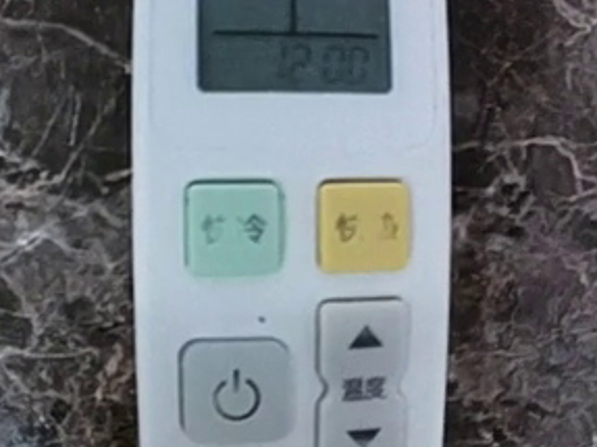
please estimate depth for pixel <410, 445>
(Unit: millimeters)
80

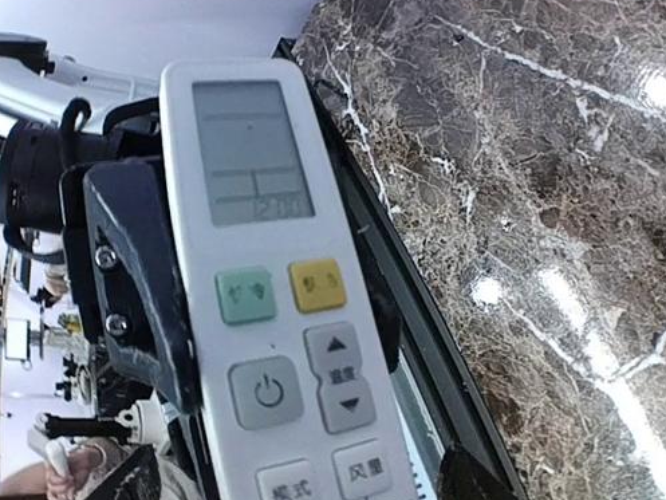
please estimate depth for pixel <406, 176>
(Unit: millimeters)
438

